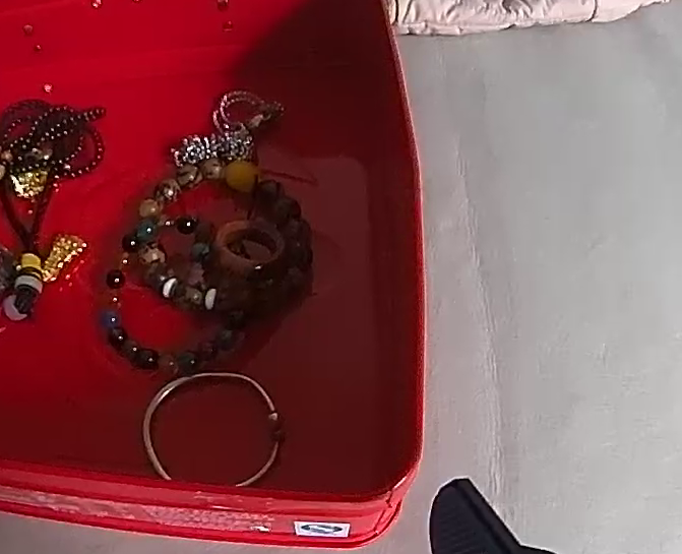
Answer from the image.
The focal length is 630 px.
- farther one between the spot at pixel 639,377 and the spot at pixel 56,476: the spot at pixel 639,377
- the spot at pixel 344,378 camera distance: 0.218 m
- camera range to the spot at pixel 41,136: 0.273 m
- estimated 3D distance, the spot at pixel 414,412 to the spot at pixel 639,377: 0.126 m
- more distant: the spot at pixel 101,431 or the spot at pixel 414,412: the spot at pixel 101,431
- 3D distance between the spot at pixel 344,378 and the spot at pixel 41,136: 0.187 m
